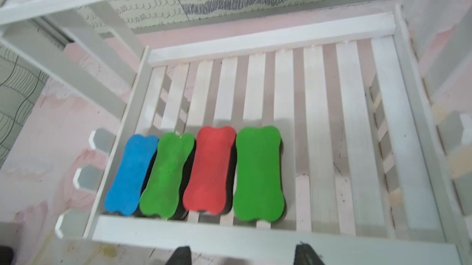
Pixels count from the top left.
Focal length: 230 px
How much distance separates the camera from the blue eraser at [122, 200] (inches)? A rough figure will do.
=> About 8 inches
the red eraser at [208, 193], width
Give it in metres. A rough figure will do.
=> About 0.04 metres
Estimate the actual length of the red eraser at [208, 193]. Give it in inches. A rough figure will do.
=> About 3 inches
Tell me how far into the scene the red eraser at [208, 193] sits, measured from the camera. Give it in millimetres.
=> About 182 millimetres
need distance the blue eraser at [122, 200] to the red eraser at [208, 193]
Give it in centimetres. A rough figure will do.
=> About 8 centimetres
